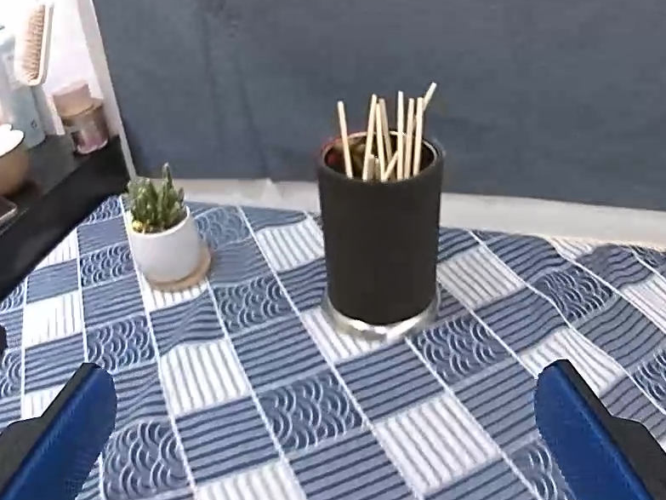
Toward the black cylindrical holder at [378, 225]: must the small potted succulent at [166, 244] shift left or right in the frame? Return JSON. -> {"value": "right"}
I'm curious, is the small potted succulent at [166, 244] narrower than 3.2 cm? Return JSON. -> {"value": false}
